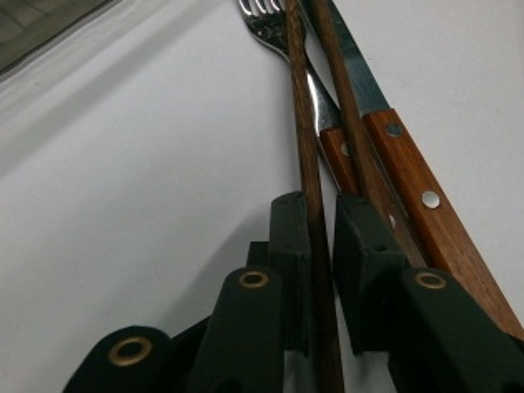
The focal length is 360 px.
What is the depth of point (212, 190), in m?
0.119
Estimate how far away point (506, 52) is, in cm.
15.9
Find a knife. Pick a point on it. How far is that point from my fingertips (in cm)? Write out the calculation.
Where the fingertips would meet: pixel (318, 223), depth ~ 11.4 cm
Knife: pixel (449, 250), depth ~ 10.8 cm
Forward = object depth - fingertip depth = 10.8 - 11.4 = -0.6 cm
Right of the fingertips ~ 3.9 cm
Down from the fingertips ~ 0.8 cm
Distance = sqrt(forward**2 + right**2 + down**2) = sqrt((-0.6)**2 + 3.9**2 + 0.8**2) = 4.0 cm
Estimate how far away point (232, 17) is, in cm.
15.1
